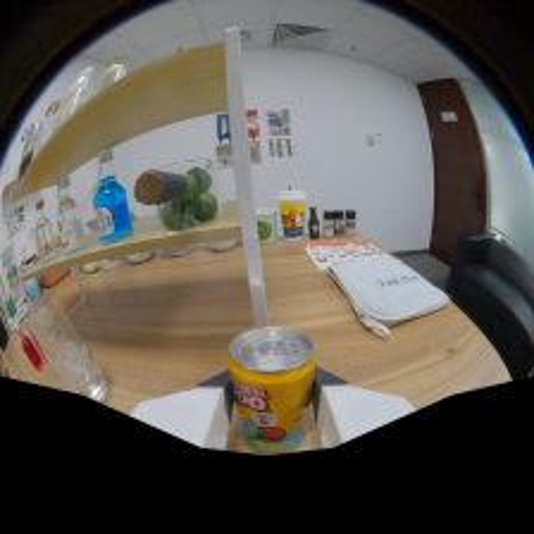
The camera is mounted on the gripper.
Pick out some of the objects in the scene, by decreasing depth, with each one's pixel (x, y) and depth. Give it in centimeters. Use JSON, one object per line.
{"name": "small spice bottle", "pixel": [339, 227], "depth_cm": 60.9}
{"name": "small spice bottle", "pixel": [327, 227], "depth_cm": 60.7}
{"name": "white green cup", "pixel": [265, 218], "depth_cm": 57.3}
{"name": "white fabric pouch", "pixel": [382, 292], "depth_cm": 29.6}
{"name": "blue liquid bottle", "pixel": [110, 203], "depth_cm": 14.9}

